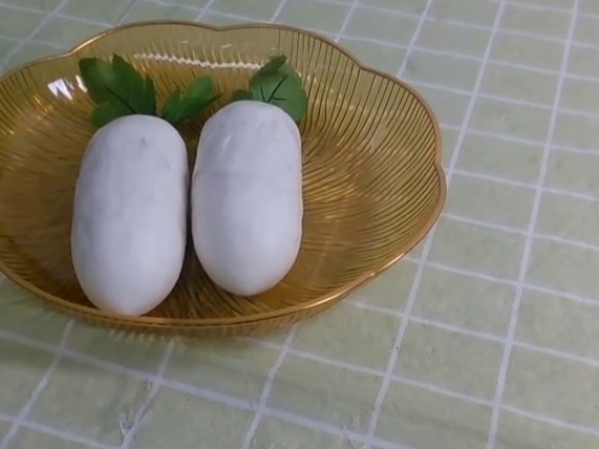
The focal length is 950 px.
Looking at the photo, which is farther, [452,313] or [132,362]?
[452,313]

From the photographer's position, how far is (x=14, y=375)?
415 millimetres

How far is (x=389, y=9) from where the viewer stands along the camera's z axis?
2.244ft

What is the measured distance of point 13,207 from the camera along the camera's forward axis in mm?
484

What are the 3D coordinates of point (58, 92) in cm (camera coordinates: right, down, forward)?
(-13.7, -7.5, 53.7)

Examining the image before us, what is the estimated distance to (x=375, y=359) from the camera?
1.428 feet

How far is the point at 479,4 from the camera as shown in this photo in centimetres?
69.3

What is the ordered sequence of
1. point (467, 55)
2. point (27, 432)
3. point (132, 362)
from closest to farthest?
point (27, 432)
point (132, 362)
point (467, 55)

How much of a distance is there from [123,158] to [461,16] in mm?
318

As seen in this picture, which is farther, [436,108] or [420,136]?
[436,108]

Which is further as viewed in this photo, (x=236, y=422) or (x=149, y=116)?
(x=149, y=116)

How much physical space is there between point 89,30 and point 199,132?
167 mm

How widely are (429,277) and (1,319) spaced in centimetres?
21.0

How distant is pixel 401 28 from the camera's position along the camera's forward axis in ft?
2.179

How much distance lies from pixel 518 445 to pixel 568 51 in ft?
1.084

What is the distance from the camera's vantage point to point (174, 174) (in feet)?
1.504

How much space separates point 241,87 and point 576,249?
20.5cm

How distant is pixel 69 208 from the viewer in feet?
1.621

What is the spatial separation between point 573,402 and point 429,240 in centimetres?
11.7

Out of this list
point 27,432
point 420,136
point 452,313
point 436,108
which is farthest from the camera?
point 436,108

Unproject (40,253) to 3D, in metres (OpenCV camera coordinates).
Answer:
(-0.128, 0.014, 0.462)

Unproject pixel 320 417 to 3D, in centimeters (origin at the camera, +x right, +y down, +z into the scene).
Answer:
(0.9, 8.3, 40.9)

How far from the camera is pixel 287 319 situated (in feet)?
1.368
